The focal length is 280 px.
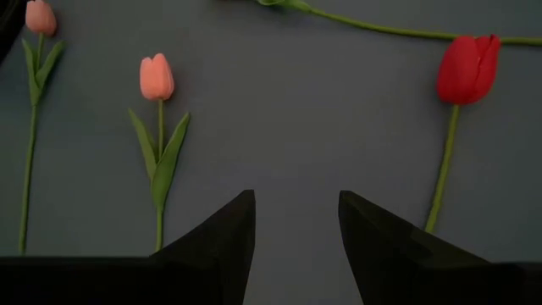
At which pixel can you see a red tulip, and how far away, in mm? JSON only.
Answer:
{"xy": [467, 68], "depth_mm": 176}

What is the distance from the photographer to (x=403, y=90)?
22.0 cm

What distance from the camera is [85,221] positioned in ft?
0.998

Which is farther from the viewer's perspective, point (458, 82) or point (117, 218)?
point (117, 218)

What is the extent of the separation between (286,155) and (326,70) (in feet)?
0.275

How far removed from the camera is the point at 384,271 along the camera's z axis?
2.80 inches

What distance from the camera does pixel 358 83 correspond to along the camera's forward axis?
0.234 m

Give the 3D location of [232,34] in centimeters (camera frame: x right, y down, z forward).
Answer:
(-4.3, -12.5, 28.8)

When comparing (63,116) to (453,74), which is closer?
(453,74)

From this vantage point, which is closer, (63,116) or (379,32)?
(379,32)

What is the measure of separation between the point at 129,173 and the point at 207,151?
0.322 feet

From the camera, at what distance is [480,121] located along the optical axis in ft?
0.651

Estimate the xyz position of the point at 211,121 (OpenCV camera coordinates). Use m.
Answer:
(-0.062, -0.032, 0.275)

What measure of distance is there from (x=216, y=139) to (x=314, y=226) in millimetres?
124

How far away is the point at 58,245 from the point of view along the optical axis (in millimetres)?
310

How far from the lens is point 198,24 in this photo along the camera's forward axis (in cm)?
30.6

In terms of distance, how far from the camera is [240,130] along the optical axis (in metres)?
0.262

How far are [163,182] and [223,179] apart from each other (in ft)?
0.211
